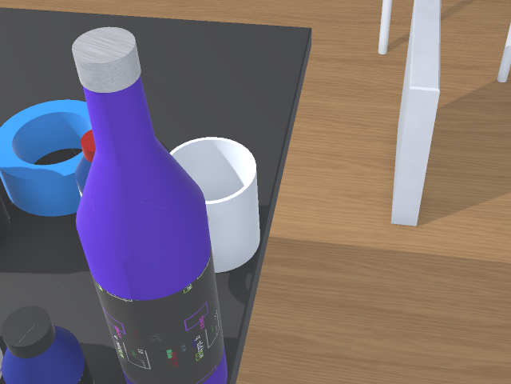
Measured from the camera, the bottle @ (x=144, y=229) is 39.3 cm away.
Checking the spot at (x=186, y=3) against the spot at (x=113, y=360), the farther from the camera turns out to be the spot at (x=186, y=3).
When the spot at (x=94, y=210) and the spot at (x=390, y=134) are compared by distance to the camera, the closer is the spot at (x=94, y=210).
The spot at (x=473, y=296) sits 166.1 cm from the camera.
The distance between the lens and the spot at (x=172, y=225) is 40.0 cm.
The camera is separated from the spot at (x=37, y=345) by 44.1 cm.
